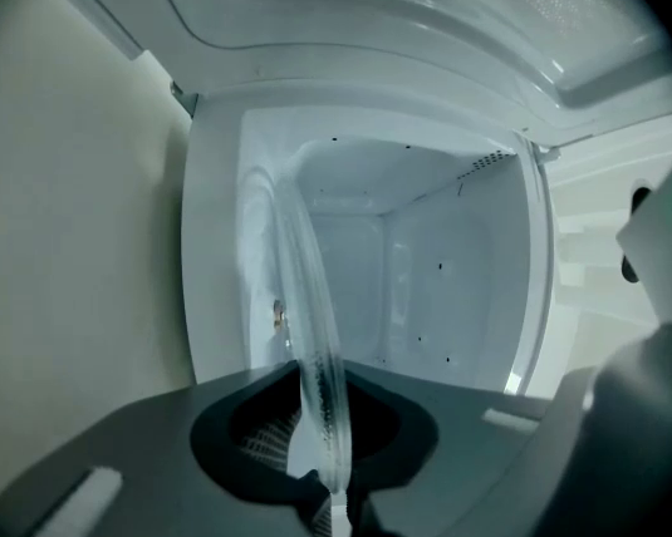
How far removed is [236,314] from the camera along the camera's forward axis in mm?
82

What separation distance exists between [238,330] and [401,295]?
10.80 inches

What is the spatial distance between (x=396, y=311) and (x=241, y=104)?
12.90 inches

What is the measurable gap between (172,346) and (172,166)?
0.110 metres

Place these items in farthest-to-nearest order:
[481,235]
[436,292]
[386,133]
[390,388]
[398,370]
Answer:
[398,370] → [436,292] → [481,235] → [386,133] → [390,388]

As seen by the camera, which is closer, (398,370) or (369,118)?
(369,118)

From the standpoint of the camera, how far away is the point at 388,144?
0.448 feet

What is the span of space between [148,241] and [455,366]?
11.02 inches

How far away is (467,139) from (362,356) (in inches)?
14.03

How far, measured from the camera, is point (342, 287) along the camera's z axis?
1.117ft

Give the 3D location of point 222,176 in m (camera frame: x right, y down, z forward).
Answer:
(-0.051, -0.043, 0.074)

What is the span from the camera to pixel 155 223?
7.5cm

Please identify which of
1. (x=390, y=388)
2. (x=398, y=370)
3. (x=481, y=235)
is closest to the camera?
(x=390, y=388)

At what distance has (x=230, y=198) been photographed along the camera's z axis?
0.076m

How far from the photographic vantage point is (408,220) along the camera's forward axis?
267 mm

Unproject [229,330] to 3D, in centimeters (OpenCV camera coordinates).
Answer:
(-5.2, 3.1, 8.2)

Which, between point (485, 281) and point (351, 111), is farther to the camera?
point (485, 281)

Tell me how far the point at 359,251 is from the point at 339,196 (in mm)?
112

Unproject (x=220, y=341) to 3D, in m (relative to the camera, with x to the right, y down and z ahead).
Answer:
(-0.057, 0.037, 0.081)

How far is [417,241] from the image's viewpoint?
259mm

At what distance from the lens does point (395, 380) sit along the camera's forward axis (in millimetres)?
73

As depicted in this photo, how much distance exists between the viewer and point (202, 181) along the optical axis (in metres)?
0.072

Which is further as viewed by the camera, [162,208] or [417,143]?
[417,143]
